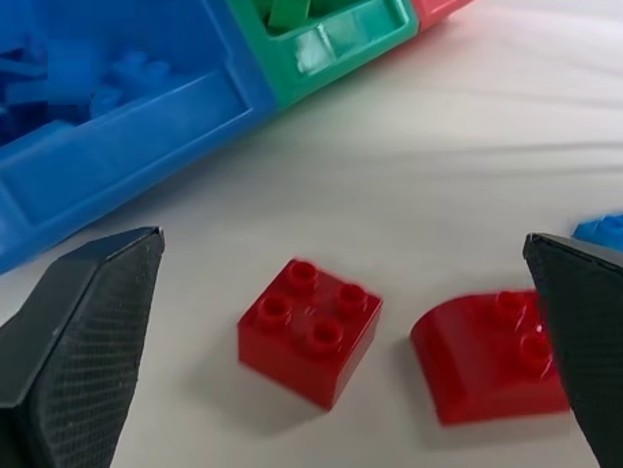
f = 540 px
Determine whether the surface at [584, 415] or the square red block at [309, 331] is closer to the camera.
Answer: The surface at [584, 415] sits closer.
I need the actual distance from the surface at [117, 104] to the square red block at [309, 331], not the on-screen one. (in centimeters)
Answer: The distance is about 13.5 cm.
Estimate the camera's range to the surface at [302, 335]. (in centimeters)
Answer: That's 14.7 cm.
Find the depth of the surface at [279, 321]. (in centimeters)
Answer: The surface at [279, 321] sits about 14.5 cm away.
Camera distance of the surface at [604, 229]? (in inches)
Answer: Looks like 8.0 in.
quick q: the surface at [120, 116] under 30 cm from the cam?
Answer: Yes
